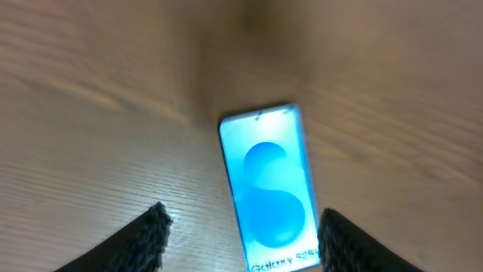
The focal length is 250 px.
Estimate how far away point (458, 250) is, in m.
0.28
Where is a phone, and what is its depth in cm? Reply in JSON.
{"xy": [262, 140], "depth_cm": 22.8}
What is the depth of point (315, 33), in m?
0.24
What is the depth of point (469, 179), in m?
0.28
